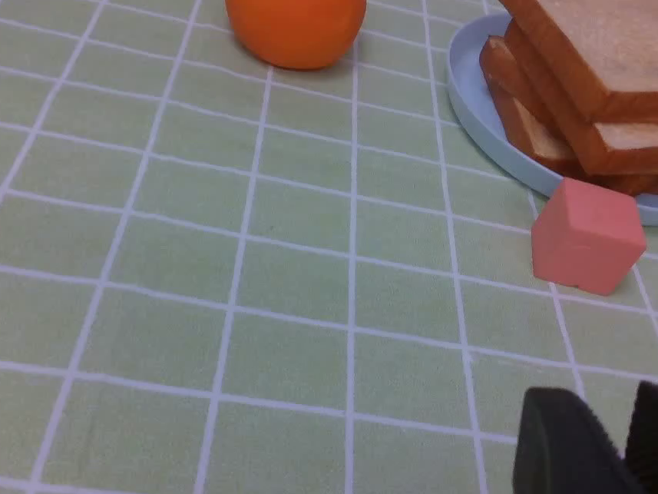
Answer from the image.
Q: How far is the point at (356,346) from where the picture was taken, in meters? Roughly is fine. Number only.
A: 0.27
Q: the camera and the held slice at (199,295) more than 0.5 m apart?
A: not in the image
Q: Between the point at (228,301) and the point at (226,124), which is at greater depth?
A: point at (226,124)
